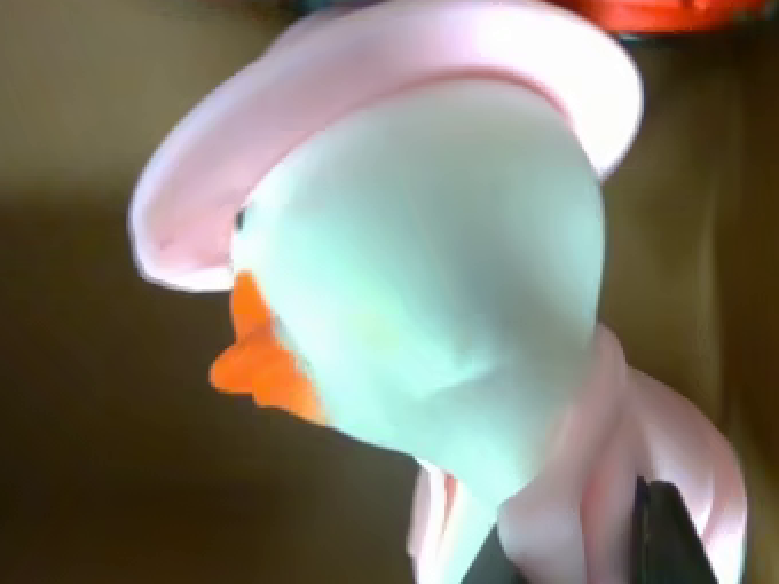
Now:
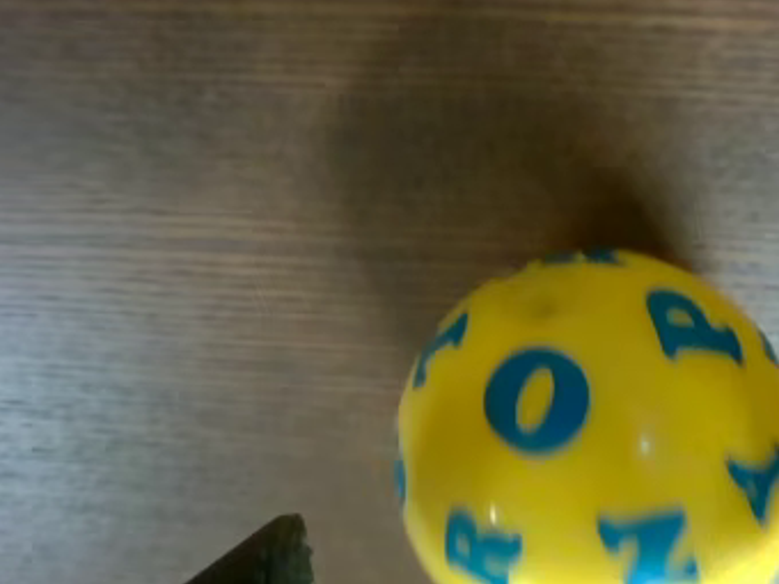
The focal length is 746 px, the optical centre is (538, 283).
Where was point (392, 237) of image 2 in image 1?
out of view
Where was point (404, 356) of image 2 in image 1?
out of view
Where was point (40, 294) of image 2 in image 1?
out of view
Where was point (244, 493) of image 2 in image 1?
out of view
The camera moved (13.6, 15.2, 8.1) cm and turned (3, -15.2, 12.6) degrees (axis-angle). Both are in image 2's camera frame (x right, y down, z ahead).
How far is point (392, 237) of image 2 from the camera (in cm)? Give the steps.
Match in image 1: out of view, so can't triangulate
Estimated depth: about 14.7 cm
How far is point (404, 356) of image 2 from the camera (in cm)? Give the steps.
Match in image 1: out of view, so can't triangulate
Estimated depth: about 15.6 cm
